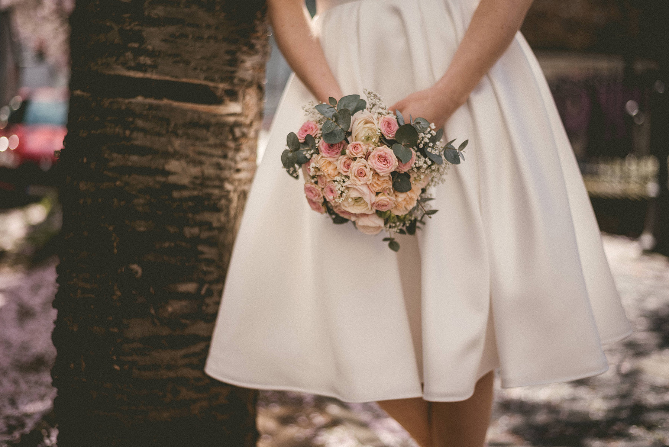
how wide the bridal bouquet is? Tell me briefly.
Around 22.0 centimetres across.
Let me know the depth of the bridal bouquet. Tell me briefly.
Roughly 89.2 centimetres.
